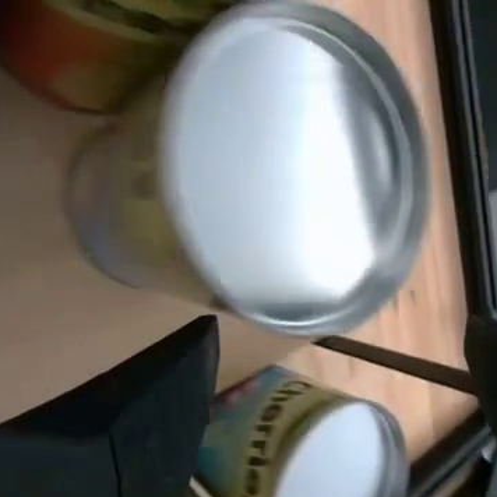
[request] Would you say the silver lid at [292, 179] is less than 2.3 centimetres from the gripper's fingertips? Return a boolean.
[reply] False
